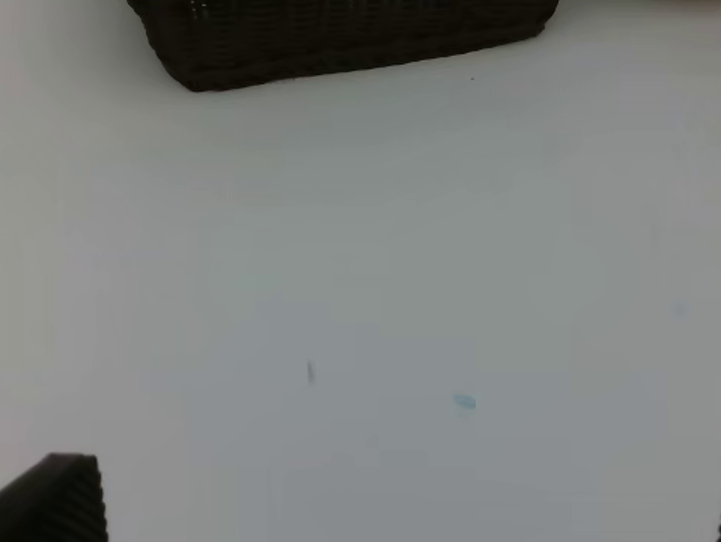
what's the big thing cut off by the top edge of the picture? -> it's a dark woven basket.
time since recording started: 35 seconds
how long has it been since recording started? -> it's been 35 seconds since recording started.
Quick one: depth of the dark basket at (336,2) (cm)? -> 49.5
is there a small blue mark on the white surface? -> yes, there's a small light blue mark on it.
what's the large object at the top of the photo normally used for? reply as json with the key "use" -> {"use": "holding or storing things"}
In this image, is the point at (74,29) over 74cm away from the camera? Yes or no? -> No.
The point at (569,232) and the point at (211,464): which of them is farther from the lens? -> point at (569,232)
